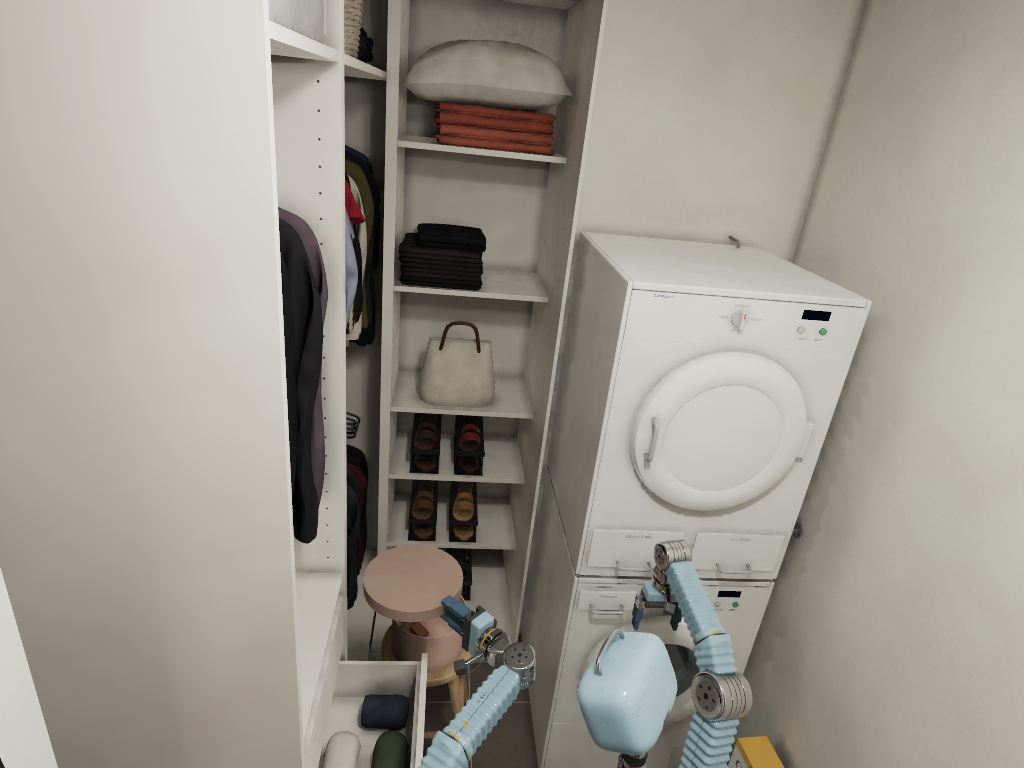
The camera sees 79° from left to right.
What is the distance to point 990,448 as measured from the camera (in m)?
1.292

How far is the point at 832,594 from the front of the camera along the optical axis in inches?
69.49

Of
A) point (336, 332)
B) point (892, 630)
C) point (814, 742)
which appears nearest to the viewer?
point (336, 332)

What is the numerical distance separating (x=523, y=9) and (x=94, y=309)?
1.824 metres

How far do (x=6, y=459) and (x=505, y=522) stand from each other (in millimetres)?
2032

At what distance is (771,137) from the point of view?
1.902 metres

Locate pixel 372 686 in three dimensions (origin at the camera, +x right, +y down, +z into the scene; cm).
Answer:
(-37.6, 81.5, 168.0)

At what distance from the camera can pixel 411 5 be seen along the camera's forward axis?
203.4 cm

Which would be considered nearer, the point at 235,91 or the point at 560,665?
the point at 235,91

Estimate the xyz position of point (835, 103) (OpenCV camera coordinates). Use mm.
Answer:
(974, -845, 1878)

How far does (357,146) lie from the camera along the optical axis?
218.5 cm

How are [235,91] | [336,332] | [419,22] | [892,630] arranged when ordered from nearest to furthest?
[235,91] → [336,332] → [892,630] → [419,22]

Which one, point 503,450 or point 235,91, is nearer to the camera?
point 235,91

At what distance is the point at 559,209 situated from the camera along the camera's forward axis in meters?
2.022

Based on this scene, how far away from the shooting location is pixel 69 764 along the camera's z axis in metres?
1.073

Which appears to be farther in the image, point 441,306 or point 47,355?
point 441,306

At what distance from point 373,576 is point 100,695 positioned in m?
0.602

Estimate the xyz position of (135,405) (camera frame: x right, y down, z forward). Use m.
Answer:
(-0.492, 0.028, 0.815)

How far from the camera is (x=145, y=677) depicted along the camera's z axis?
3.303ft

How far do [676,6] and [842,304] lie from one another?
95.9 cm

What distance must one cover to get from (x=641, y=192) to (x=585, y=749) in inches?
71.04

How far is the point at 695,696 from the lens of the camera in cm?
136.1

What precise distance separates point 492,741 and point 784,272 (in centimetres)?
182.2
